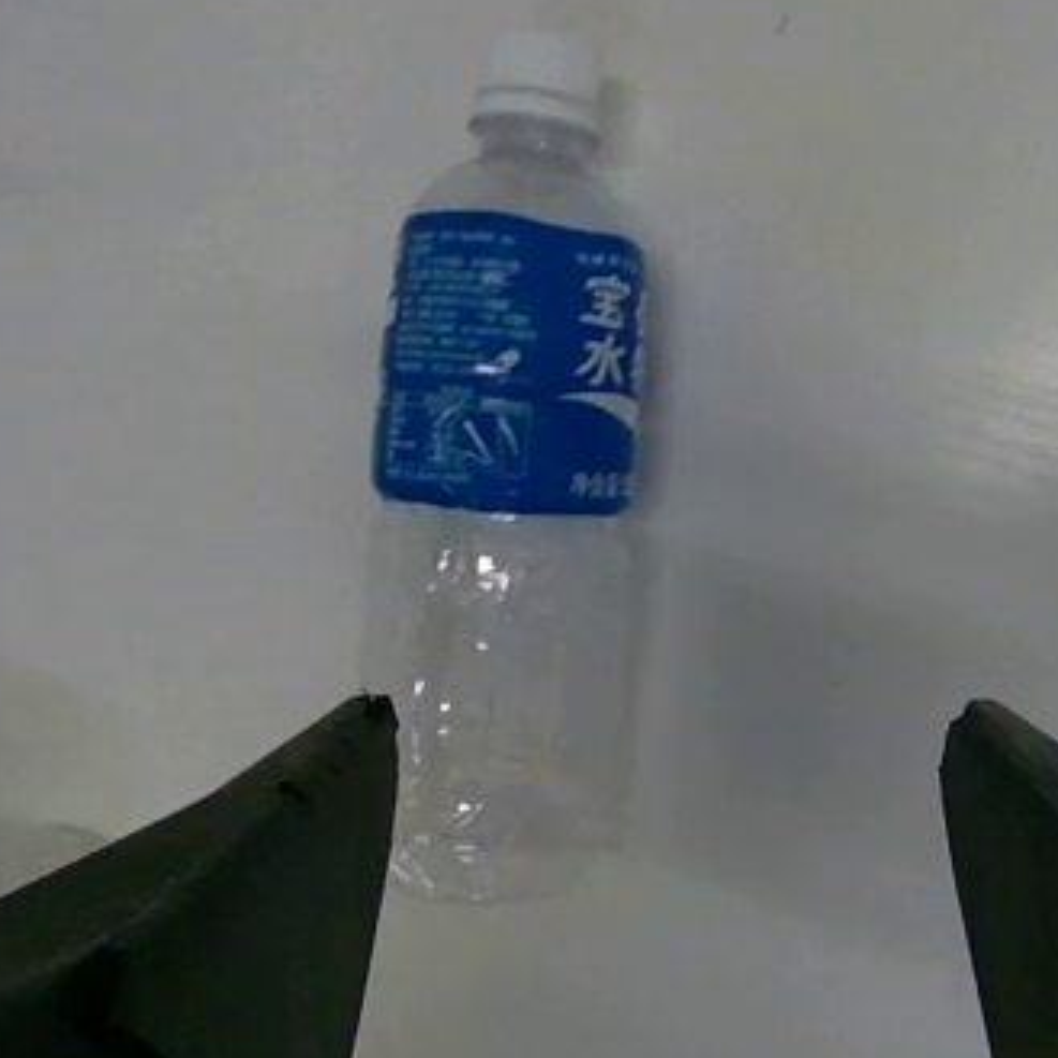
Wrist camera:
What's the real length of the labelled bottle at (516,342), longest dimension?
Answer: 23.1 centimetres.
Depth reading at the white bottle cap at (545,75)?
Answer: 30.2 centimetres.
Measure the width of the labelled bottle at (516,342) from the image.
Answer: 6.2 centimetres.
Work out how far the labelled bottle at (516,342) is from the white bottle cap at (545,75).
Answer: 6.8 centimetres.
